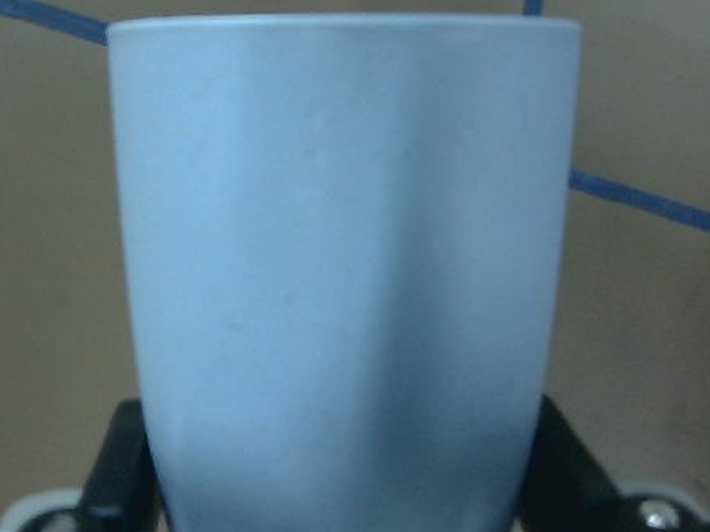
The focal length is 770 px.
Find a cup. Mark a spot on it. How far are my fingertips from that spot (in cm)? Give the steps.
Where the fingertips would meet: at (330, 431), depth ≈ 16.0 cm
Cup: at (345, 178), depth ≈ 10.1 cm
Forward = object depth − fingertip depth = 10.1 − 16.0 = -5.9 cm
Right of the fingertips ≈ -0.3 cm
Down from the fingertips ≈ -5.5 cm
Straight-line distance = √(forward² + right² + down²) = √((-5.9)² + (-0.3)² + (-5.5)²) = 8.1 cm
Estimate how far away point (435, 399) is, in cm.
11.2
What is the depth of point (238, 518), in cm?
11.9
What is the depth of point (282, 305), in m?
0.107
